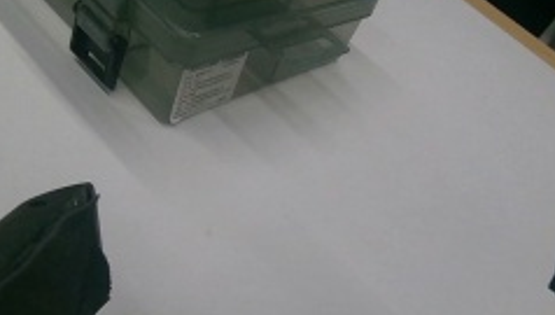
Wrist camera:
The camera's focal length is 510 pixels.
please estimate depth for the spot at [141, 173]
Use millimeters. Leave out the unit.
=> 189
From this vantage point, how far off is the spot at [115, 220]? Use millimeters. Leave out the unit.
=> 171
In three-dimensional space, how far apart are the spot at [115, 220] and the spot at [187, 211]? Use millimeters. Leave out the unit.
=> 26
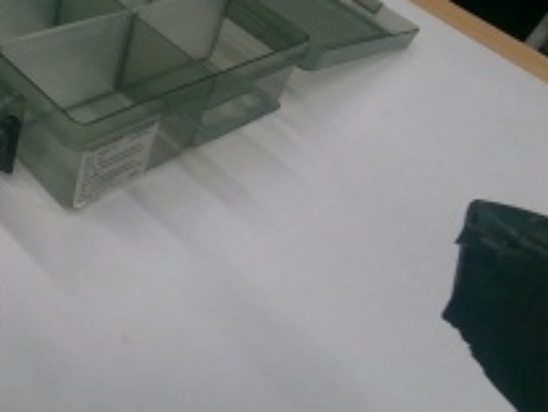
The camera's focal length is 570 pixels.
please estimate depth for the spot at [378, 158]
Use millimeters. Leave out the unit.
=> 287
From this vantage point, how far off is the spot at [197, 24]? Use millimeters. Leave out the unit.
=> 265
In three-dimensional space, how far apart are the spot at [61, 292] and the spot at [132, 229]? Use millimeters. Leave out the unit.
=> 37
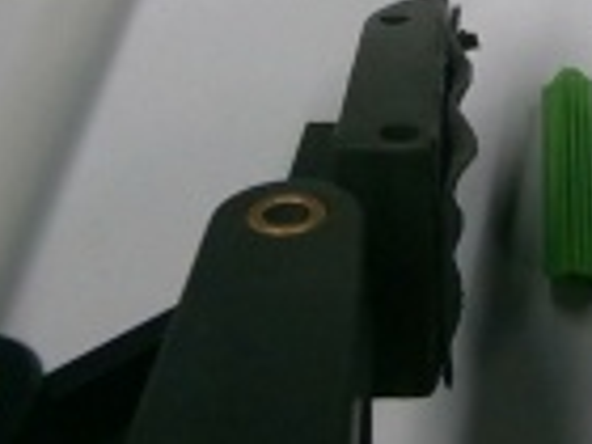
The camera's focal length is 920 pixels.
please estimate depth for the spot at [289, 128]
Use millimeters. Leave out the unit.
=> 114
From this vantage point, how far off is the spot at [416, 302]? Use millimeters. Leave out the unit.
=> 76
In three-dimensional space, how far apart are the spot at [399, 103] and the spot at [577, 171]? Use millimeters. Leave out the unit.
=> 35
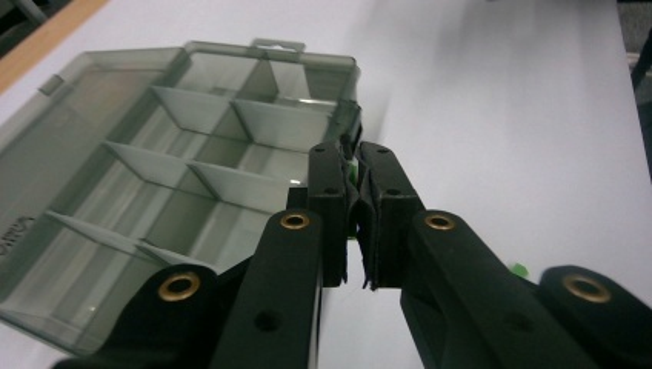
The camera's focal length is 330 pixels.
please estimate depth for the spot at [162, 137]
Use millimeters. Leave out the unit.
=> 244
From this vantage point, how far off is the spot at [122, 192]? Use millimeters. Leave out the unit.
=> 224
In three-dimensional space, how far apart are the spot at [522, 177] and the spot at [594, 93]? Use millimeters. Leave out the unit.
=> 93
